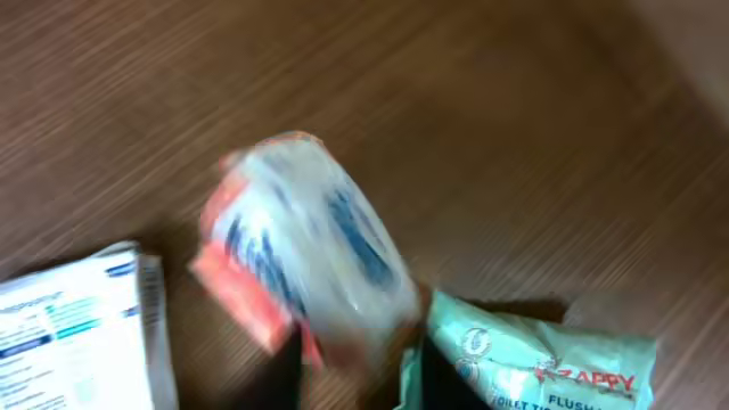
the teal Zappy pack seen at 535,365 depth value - 18.0 centimetres
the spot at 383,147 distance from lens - 20.6 centimetres
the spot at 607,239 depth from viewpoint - 23.4 centimetres
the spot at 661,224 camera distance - 24.4 centimetres
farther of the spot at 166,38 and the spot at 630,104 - the spot at 630,104
